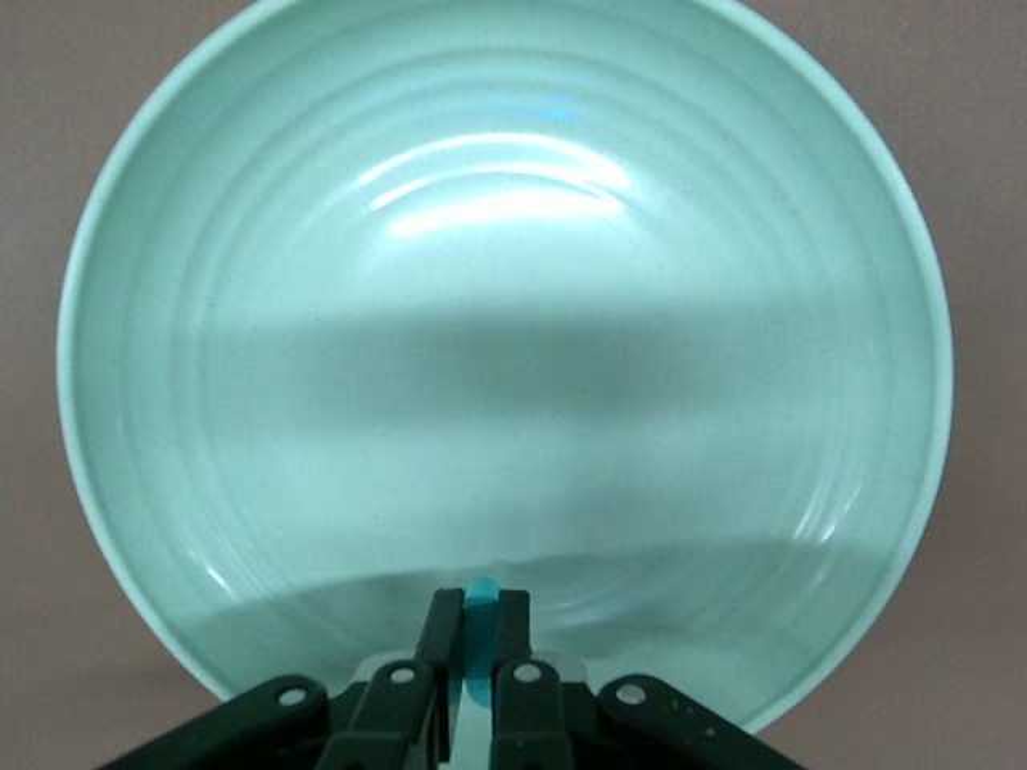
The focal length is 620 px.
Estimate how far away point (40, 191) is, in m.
0.155
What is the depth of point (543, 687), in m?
0.113
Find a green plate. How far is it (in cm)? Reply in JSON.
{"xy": [506, 321], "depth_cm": 15.4}
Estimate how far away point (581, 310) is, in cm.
15.3
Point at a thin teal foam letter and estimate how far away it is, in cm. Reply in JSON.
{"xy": [482, 597], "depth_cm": 15.2}
